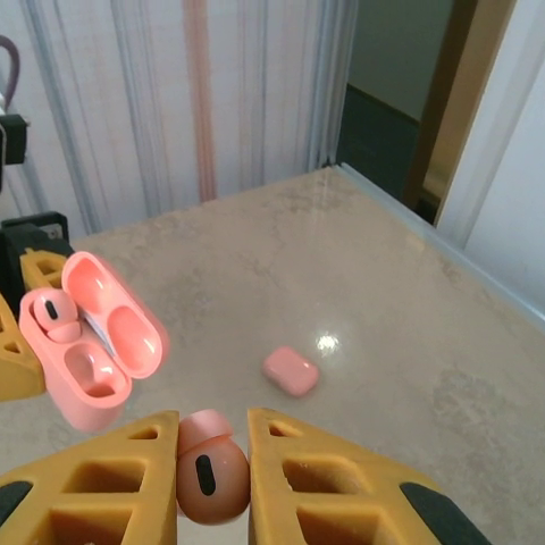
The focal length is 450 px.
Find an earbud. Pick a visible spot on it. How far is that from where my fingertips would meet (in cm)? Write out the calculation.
Where the fingertips would meet: at (216, 431), depth ≈ 9.4 cm
Earbud: at (211, 475), depth ≈ 8.1 cm
Forward = object depth - fingertip depth = 8.1 - 9.4 = -1.3 cm
Right of the fingertips ≈ -0.1 cm
Down from the fingertips ≈ 0.4 cm
Distance = √(forward² + right² + down²) = √((-1.3)² + (-0.1)² + 0.4²) = 1.4 cm
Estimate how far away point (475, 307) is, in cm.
57.9
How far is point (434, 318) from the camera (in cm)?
56.8
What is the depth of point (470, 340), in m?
0.540
